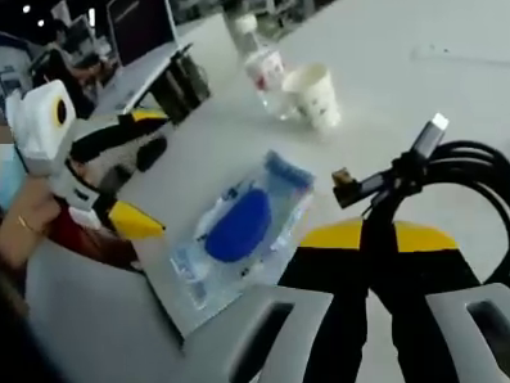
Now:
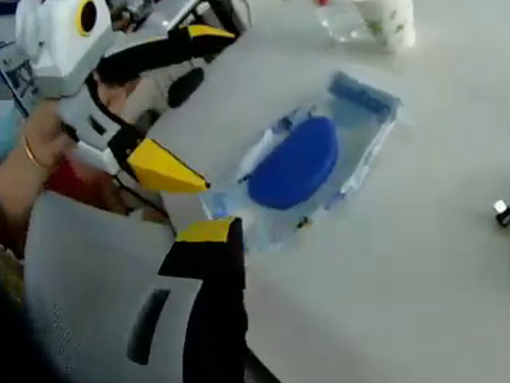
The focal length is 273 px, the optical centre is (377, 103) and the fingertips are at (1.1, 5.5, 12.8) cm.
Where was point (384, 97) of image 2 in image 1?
[305, 175]
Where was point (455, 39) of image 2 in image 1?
[372, 116]
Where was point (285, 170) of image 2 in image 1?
[231, 232]
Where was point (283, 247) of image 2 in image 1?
[231, 291]
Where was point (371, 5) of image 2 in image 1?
[296, 94]
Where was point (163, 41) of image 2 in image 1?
[116, 126]
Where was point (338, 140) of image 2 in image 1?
[271, 208]
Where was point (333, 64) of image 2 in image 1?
[272, 141]
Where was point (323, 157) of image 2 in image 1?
[258, 222]
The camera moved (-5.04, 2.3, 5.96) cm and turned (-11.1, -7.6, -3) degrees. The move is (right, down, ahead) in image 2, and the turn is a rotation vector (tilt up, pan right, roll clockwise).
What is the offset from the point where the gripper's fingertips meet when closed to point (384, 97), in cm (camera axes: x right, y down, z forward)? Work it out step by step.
Match in image 1: (305, 175)
Lens distortion: too large to triangulate
Depth ≈ 24.0 cm
Right of the camera = (x − centre x) × depth ÷ focal length = (384 − 377) × 24.0 ÷ 273 = 0.6 cm
Down from the camera = (y − centre y) × depth ÷ focal length = (97 − 103) × 24.0 ÷ 273 = -0.5 cm
Offset = (right, down, depth) − fingertips = (0.6, -0.5, 24.0) − (1.1, 5.5, 12.8) = (-0.5, -6.0, 11.2) cm
Is that point where the fingertips would close? no
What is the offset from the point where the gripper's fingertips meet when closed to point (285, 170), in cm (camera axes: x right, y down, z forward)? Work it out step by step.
Match in image 1: (231, 232)
Lens distortion: too large to triangulate
Depth ≈ 23.8 cm
Right of the camera ≈ -8.5 cm
Down from the camera ≈ 6.2 cm
Offset = (right, down, depth) − fingertips = (-8.5, 6.2, 23.8) − (1.1, 5.5, 12.8) = (-9.6, 0.7, 11.0) cm
Is that point where the fingertips would close? no
